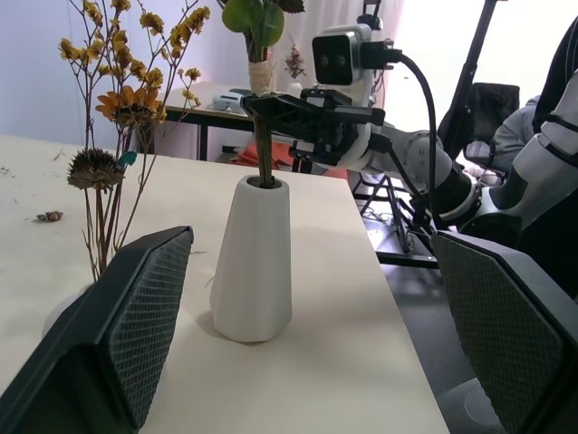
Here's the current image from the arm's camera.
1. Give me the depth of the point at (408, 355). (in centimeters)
34.9 centimeters
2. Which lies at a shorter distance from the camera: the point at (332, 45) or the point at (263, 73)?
The point at (263, 73)
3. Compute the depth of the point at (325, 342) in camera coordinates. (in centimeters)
35.0 centimeters
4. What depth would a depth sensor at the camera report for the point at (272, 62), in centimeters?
24.6 centimeters
